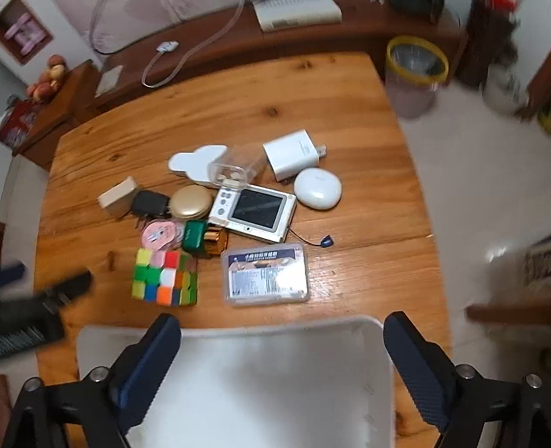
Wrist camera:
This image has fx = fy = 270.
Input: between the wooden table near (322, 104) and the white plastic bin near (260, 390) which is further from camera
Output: That would be the wooden table.
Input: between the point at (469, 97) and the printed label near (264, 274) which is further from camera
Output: That would be the point at (469, 97).
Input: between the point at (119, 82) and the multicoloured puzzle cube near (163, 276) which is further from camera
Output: That would be the point at (119, 82).
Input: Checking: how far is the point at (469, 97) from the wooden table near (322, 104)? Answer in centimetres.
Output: Best guess: 125.9 cm.
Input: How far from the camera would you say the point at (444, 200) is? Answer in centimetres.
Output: 90.6 cm from the camera.
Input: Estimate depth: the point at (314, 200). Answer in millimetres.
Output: Roughly 290 mm.
